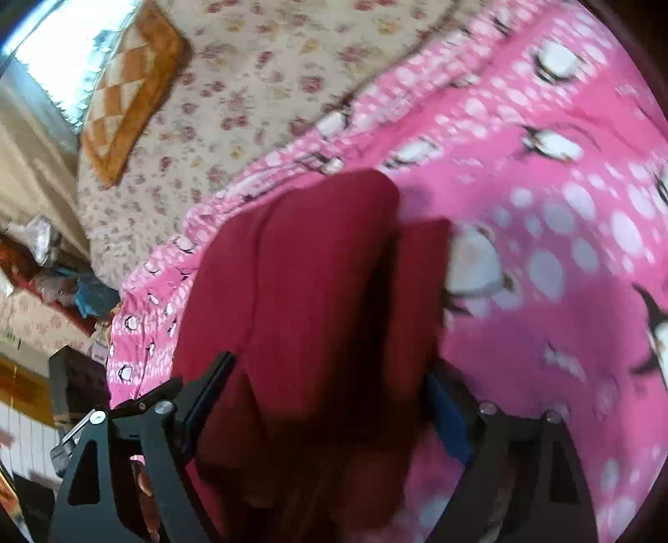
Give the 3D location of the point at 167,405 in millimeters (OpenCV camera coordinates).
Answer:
(-55, 42, 72)

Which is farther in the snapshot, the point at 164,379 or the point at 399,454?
the point at 164,379

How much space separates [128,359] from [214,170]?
1.763 ft

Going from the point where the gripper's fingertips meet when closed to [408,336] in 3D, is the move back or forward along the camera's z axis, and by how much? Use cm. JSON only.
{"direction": "back", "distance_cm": 2.8}

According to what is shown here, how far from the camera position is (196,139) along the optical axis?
332 millimetres

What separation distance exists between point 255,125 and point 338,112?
11.7 cm

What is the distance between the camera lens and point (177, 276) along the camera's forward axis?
483 millimetres

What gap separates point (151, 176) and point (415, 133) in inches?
18.52

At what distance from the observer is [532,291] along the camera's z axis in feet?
0.257

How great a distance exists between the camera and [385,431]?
91 mm

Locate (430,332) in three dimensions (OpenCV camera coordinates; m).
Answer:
(0.046, 0.020, 0.101)

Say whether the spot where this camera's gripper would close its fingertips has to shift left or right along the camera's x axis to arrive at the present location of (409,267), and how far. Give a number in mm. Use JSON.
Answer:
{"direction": "right", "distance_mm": 39}

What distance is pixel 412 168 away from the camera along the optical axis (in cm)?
18.0

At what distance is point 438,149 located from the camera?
0.550ft

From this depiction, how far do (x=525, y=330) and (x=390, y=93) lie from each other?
243 mm

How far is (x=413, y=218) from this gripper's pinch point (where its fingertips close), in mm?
99

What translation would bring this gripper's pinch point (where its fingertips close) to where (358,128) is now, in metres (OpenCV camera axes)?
(0.037, -0.200, 0.101)

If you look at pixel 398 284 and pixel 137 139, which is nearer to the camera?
pixel 398 284

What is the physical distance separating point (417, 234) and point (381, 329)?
50 mm

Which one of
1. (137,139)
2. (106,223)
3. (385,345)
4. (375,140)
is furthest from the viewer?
(106,223)

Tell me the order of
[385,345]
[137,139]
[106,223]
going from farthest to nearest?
[106,223]
[137,139]
[385,345]

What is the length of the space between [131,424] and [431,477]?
0.371 ft

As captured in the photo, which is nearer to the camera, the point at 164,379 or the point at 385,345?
the point at 385,345

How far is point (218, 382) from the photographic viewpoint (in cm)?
9.7

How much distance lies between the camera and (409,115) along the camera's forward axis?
20.3 centimetres

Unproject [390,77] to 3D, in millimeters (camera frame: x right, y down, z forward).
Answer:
(69, -213, 191)

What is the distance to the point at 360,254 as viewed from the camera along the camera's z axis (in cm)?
11.2
